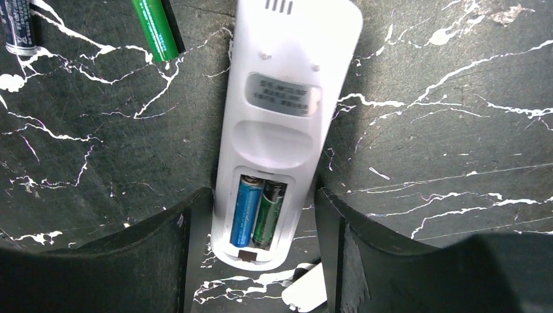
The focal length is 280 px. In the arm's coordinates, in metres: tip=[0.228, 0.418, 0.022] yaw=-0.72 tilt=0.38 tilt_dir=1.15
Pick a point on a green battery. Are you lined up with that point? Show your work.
Green battery: pixel (154, 35)
Spot straight below the gripper: (262, 192)
Error right in the image ~ -0.039 m
Error up in the image ~ 0.076 m
Image right, in the arm's axes = (cos(yaw), sin(yaw)) = (cos(-0.72), sin(-0.72)) = (0.752, -0.659)
Image up, in the arm's axes = (-sin(yaw), cos(yaw)) = (0.659, 0.752)
Move = error right * image right + error up * image up = -0.039 * (0.752, -0.659) + 0.076 * (0.659, 0.752) = (0.021, 0.083) m
Goal = tip + move = (0.228, 0.418) + (0.021, 0.083) = (0.249, 0.501) m
Length of the move = sqrt(0.021**2 + 0.083**2) = 0.086 m
Lined up (within 0.02 m)? 0.086 >= 0.02, so no
